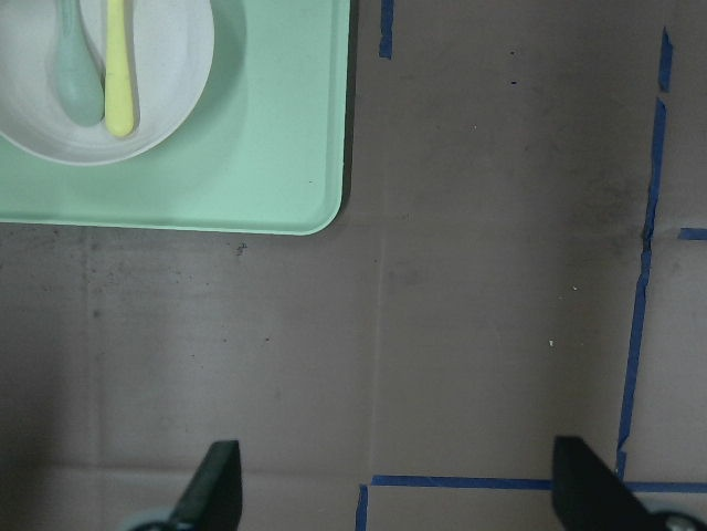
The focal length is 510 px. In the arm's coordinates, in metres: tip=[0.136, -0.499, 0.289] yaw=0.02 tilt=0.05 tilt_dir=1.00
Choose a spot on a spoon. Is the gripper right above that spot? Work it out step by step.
Spoon: pixel (80, 87)
Spot straight below the gripper: (364, 312)
Error right in the image ~ -0.226 m
Error up in the image ~ 0.192 m
Image right, in the arm's axes = (cos(yaw), sin(yaw)) = (cos(0.02), sin(0.02)) = (1.000, 0.020)
Image up, in the arm's axes = (-sin(yaw), cos(yaw)) = (-0.020, 1.000)
Move = error right * image right + error up * image up = -0.226 * (1.000, 0.020) + 0.192 * (-0.020, 1.000) = (-0.230, 0.187) m
Goal = tip + move = (0.136, -0.499) + (-0.230, 0.187) = (-0.094, -0.312) m
Distance to move = sqrt((-0.230)**2 + 0.187**2) = 0.296 m
Lined up (within 0.02 m)? 0.296 >= 0.02, so no
